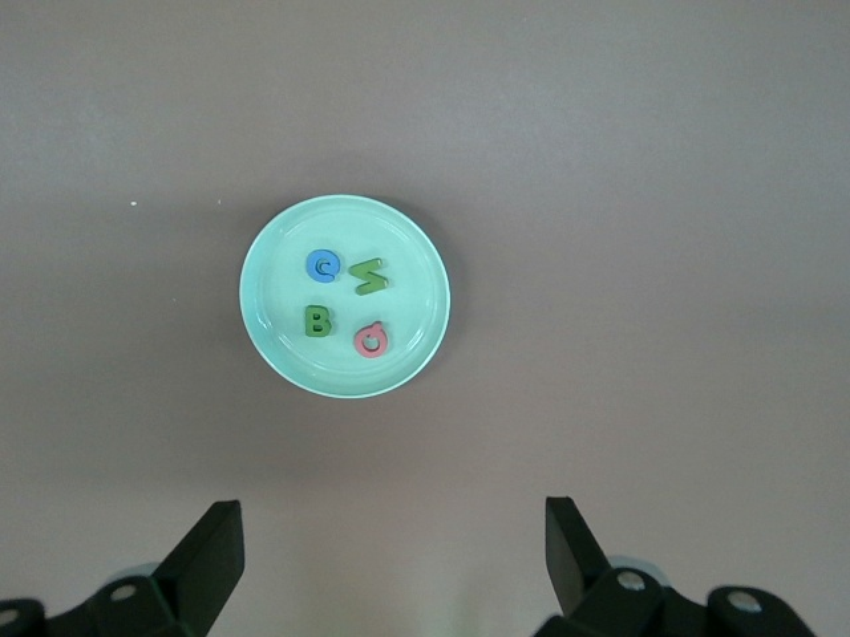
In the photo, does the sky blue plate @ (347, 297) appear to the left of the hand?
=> yes
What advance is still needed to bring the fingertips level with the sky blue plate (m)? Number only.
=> 0.348
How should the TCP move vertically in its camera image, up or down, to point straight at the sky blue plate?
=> up
